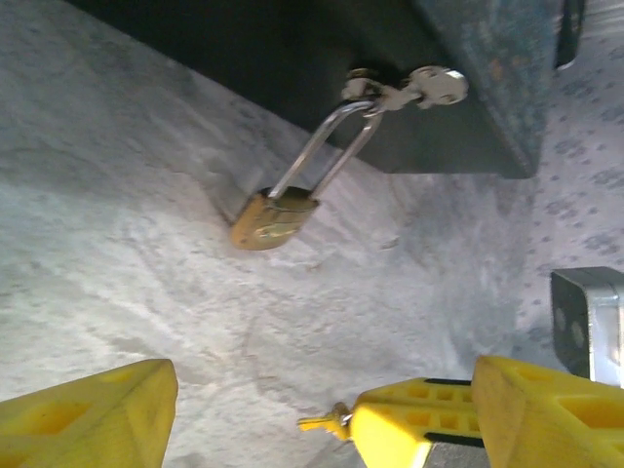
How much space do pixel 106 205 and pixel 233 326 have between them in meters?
0.071

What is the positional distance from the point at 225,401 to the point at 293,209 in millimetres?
87

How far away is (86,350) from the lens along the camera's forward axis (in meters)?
0.116

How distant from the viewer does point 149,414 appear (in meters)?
0.081

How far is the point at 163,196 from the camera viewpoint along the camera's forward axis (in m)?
0.130

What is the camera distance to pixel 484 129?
138 millimetres

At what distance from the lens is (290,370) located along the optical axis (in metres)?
0.191

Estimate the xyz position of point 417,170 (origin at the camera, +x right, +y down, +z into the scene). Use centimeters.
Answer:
(5.7, -3.7, 21.7)

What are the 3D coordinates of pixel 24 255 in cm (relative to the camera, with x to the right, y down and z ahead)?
(-7.8, 0.6, 10.1)

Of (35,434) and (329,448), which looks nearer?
(35,434)

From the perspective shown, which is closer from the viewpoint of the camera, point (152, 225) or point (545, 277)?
point (152, 225)

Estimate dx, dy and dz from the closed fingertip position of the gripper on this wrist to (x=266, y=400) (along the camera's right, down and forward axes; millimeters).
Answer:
(-25, 43, 87)

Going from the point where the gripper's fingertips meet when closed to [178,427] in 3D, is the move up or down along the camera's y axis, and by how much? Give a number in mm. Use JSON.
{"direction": "down", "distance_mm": 38}

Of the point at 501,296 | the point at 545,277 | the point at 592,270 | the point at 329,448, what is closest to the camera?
the point at 592,270

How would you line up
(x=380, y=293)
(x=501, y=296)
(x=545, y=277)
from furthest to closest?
(x=545, y=277) → (x=501, y=296) → (x=380, y=293)

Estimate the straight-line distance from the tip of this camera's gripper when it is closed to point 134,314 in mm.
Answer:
71

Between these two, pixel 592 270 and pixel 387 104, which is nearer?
pixel 387 104

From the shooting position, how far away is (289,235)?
15.8 cm

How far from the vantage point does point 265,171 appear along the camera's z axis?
165 mm

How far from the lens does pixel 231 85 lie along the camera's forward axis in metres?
0.141

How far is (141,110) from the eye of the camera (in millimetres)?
121

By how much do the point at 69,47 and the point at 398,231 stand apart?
211 mm

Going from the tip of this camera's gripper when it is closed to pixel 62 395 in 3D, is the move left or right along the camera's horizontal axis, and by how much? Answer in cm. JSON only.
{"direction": "left", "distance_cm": 4.9}

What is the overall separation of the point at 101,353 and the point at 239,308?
5.5 centimetres

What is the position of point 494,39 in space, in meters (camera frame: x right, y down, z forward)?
(0.056, -0.062, 0.119)

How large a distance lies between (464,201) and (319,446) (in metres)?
0.255

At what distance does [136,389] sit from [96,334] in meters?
0.053
